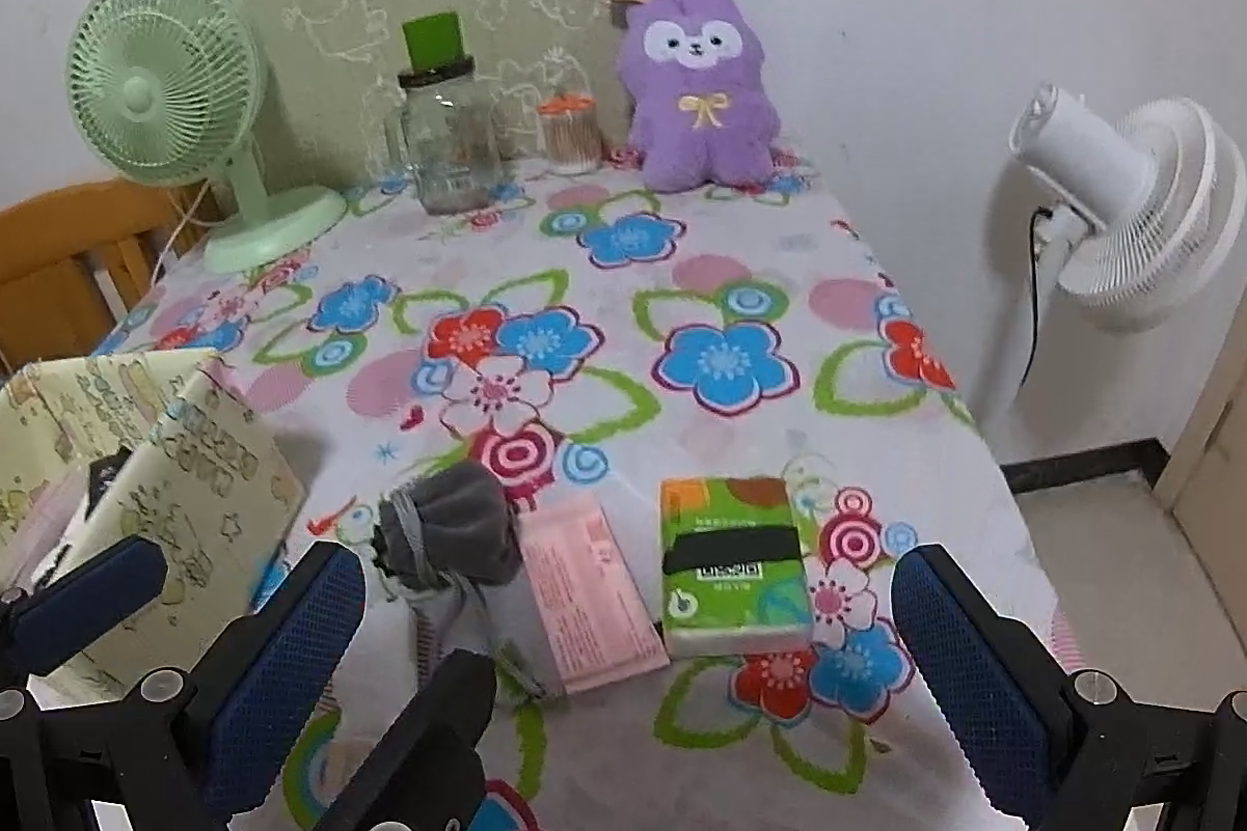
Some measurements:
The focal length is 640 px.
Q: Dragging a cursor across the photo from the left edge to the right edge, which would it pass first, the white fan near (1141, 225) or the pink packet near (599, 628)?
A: The pink packet
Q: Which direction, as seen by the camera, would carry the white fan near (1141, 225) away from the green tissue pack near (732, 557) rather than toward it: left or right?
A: Right
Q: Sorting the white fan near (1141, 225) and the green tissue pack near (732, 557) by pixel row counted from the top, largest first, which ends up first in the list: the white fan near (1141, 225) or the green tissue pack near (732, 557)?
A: The green tissue pack
